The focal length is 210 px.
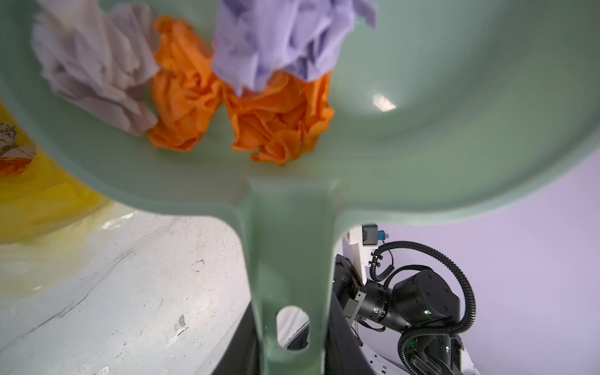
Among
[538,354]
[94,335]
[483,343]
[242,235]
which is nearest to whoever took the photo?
[242,235]

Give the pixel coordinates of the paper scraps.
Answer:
(279, 127)

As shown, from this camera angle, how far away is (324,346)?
7.3 centimetres

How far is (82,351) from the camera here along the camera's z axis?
0.268 m

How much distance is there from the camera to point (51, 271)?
25.1 centimetres

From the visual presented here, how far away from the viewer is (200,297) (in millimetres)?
386

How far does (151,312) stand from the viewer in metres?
0.326

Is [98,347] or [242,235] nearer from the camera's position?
[242,235]

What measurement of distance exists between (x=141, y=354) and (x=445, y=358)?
0.461 m

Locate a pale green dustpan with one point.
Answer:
(422,97)

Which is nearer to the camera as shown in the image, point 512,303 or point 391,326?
point 391,326

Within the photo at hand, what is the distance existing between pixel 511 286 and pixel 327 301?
0.788 metres

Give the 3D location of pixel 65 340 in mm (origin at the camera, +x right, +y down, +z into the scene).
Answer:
(-281, 178, 257)

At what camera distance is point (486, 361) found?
0.610m

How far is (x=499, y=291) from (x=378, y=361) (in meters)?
0.386

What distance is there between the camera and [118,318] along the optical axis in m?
0.296

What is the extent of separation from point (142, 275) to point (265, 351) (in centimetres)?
34.3

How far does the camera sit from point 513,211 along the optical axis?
21.85 inches

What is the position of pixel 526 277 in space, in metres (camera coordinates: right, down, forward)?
(0.602, 0.225, 0.548)
